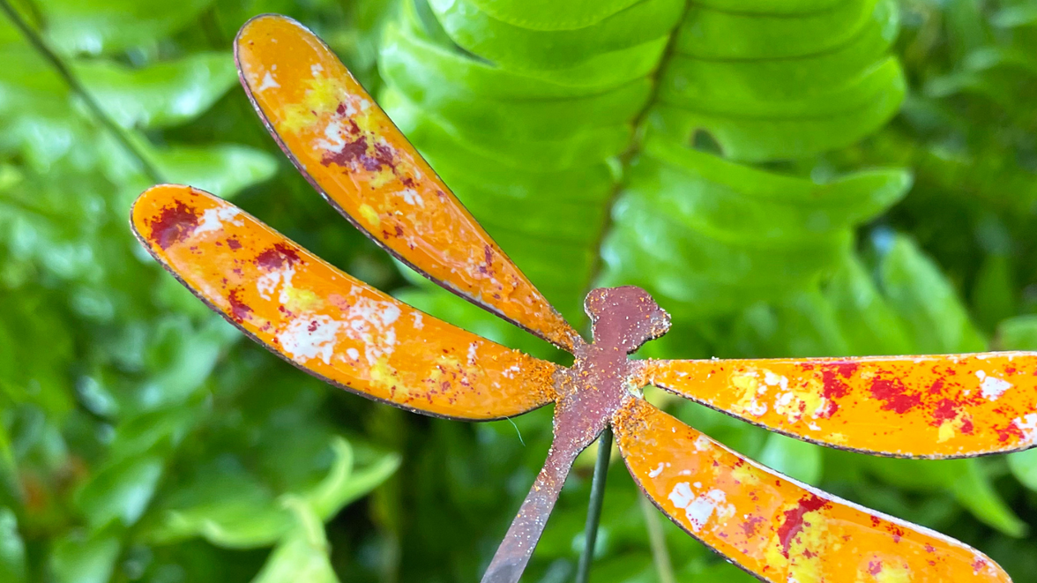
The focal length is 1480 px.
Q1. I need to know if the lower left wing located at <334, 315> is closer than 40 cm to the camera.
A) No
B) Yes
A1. B)

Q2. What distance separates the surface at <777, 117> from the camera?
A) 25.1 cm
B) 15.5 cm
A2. A)

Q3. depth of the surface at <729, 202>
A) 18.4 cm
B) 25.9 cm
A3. B)

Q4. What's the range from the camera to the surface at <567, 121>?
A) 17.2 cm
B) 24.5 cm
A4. B)

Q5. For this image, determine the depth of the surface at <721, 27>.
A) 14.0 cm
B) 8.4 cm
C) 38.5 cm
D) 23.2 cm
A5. D)

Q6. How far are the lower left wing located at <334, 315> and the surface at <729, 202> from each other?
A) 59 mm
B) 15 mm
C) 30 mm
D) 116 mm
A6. D)

